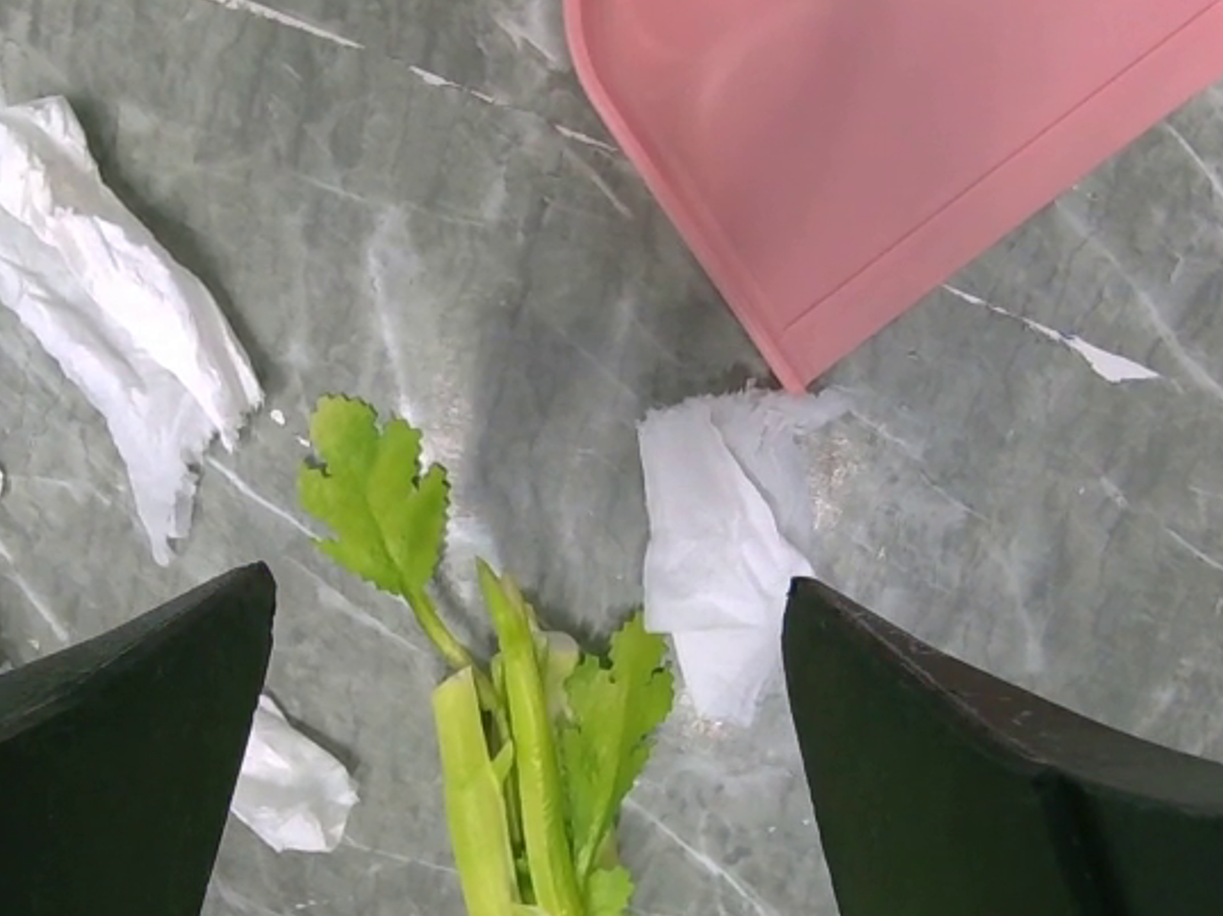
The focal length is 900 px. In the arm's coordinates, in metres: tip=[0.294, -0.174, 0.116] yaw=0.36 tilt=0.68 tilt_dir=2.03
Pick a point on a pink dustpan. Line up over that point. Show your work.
Pink dustpan: pixel (846, 110)
Spot straight below the gripper: (577, 478)
Gap right in the image ≈ 0.067 m
Gap up in the image ≈ 0.096 m
Image right, in the arm's axes = (cos(yaw), sin(yaw)) = (cos(0.36), sin(0.36)) = (0.936, 0.352)
Image up, in the arm's axes = (-sin(yaw), cos(yaw)) = (-0.352, 0.936)
Move = gap right · image right + gap up · image up = 0.067 · (0.936, 0.352) + 0.096 · (-0.352, 0.936) = (0.029, 0.113) m
Goal = tip + move = (0.294, -0.174) + (0.029, 0.113) = (0.323, -0.061) m
Distance to move = √(0.029² + 0.113²) = 0.117 m
Lined up before the move (within 0.02 m)? 0.117 ≥ 0.02, so no
